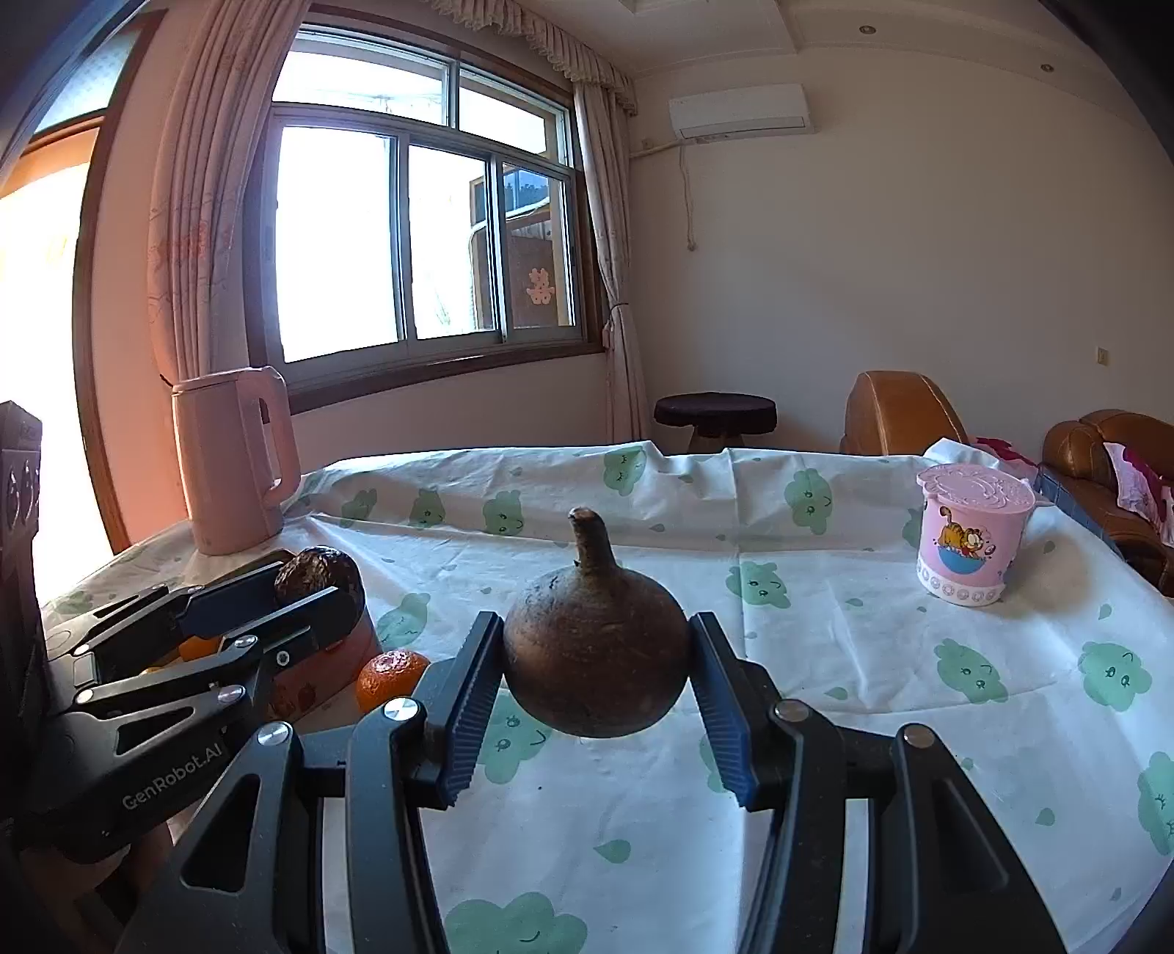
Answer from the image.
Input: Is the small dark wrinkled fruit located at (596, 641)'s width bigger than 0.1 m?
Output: Nope.
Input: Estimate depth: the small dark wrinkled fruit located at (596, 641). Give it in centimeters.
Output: 9 cm.
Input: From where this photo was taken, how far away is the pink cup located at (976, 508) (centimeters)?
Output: 22 cm.
